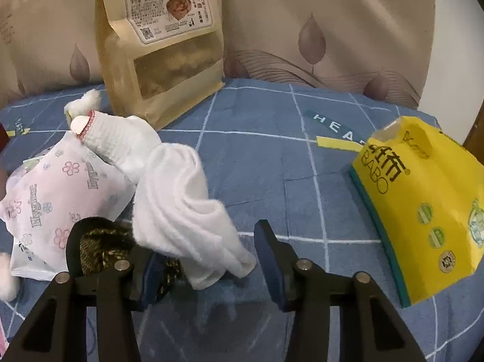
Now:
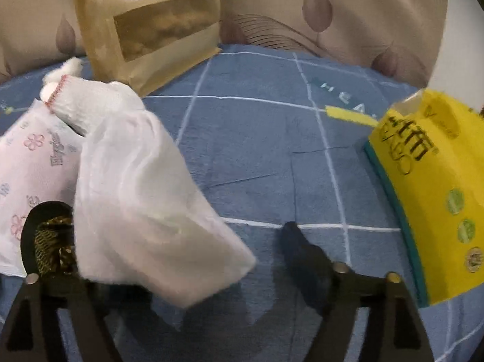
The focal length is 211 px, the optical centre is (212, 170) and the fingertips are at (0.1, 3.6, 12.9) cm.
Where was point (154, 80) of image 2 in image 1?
[167, 114]
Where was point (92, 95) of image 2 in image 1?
[117, 130]
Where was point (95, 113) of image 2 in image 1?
[120, 146]
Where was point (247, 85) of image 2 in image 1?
[248, 119]
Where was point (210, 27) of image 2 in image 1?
[214, 64]
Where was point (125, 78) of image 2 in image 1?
[141, 113]
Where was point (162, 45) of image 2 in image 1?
[174, 84]
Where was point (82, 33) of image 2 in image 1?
[102, 69]
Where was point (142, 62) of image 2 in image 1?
[157, 99]
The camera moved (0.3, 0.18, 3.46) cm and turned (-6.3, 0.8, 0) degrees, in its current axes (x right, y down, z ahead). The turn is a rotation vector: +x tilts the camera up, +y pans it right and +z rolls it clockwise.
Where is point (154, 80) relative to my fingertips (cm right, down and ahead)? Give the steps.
Same point in image 1: (167, 114)
Lens distortion: too large to triangulate
Depth by eye ≈ 20.6 cm
Right of the camera ≈ -6.3 cm
Down from the camera ≈ -9.8 cm
Offset = (right, down, depth) - fingertips = (-6.3, -9.8, 20.6) - (0.1, 3.6, 12.9) = (-6.4, -13.4, 7.7) cm
Is that point where the fingertips would close? no
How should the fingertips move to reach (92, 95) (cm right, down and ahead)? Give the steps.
Same point in image 1: (117, 130)
Lens distortion: too large to triangulate
Depth by eye ≈ 13.5 cm
Right of the camera ≈ -9.2 cm
Down from the camera ≈ -5.8 cm
Offset = (right, down, depth) - fingertips = (-9.2, -5.8, 13.5) - (0.1, 3.6, 12.9) = (-9.3, -9.4, 0.6) cm
Is that point where the fingertips would close? no
